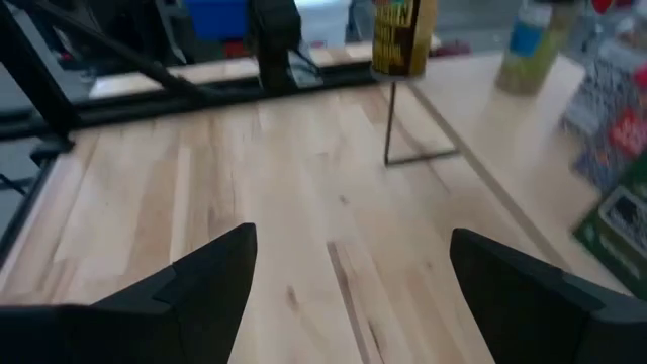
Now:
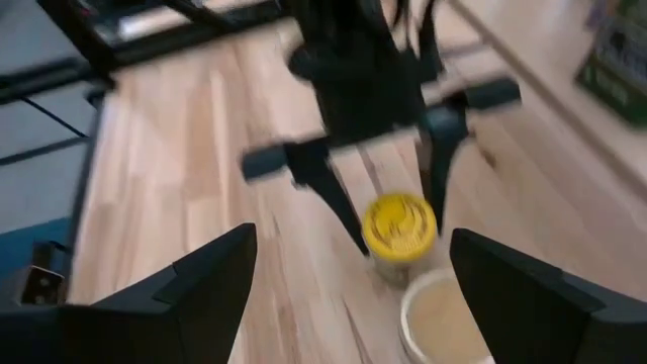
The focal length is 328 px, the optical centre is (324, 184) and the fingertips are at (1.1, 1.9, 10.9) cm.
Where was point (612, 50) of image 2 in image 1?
[619, 215]
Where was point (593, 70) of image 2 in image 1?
[596, 231]
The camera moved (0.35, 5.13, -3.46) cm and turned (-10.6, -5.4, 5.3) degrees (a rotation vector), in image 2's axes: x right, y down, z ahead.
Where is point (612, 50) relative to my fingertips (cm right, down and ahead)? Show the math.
Match in image 1: (619, 215)
Lens distortion: small
Corrected for the turn = (619, 215) rotated by (10.6, 5.4, -5.3) degrees = (682, 122)
Disparity in y = 122 − 50 = 72 px
Pixels from centre = 122 − 184 = -62 px
Depth = (focal length × move down − pixels from centre × move ahead) ÷ disparity = (328 × 5.13 − (-62) × (-3.46)) ÷ 72 = (1682.64 − 214.52) ÷ 72 = 1468.12 ÷ 72 = 20.4 cm
Right of the camera ≈ 18.1 cm
Down from the camera ≈ -8.4 cm
Offset = (right, down, depth) − fingertips = (18.1, -8.4, 20.4) − (1.1, 1.9, 10.9) = (17.0, -10.3, 9.5) cm
Is that point where the fingertips would close? no
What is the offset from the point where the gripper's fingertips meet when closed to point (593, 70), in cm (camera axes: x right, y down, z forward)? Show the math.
Match in image 1: (596, 231)
Lens distortion: small
Corrected for the turn = (596, 231) rotated by (10.6, 5.4, -5.3) degrees = (653, 142)
Disparity in y = 142 − 70 = 72 px
Pixels from centre = 142 − 184 = -42 px
Depth = (focal length × move down − pixels from centre × move ahead) ÷ disparity = (328 × 5.13 − (-42) × (-3.46)) ÷ 72 = (1682.64 − 145.32) ÷ 72 = 1537.32 ÷ 72 = 21.4 cm
Right of the camera ≈ 17.8 cm
Down from the camera ≈ -7.6 cm
Offset = (right, down, depth) − fingertips = (17.8, -7.6, 21.4) − (1.1, 1.9, 10.9) = (16.7, -9.5, 10.5) cm
Is that point where the fingertips would close? no
